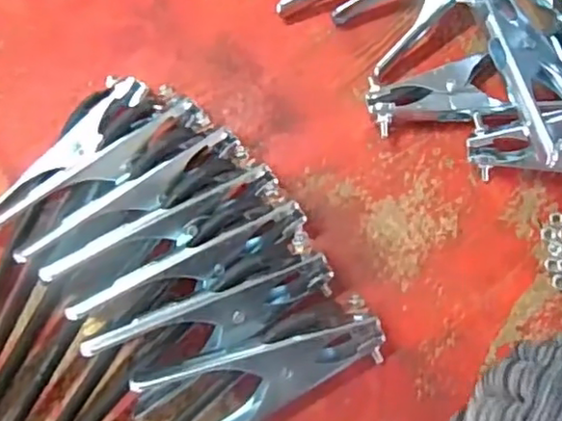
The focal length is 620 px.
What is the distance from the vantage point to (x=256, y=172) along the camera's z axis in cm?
39.9

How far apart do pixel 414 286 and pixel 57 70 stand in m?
0.29

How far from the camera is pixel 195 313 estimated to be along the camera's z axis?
1.239ft

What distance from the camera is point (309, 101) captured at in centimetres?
42.8

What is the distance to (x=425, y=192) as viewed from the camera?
402mm

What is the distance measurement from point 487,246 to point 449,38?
0.489ft

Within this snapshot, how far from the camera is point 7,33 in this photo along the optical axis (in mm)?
483

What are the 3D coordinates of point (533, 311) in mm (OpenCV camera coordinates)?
(158, 62, 376)

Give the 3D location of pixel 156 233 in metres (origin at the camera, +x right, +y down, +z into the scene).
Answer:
(-0.070, 0.011, 0.395)

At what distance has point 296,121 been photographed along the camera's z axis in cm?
42.8

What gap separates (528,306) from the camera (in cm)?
37.7

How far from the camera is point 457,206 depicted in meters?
0.40

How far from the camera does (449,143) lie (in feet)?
1.33

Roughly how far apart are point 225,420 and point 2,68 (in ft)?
0.96

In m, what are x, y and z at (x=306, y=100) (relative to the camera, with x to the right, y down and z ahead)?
(0.019, -0.078, 0.429)
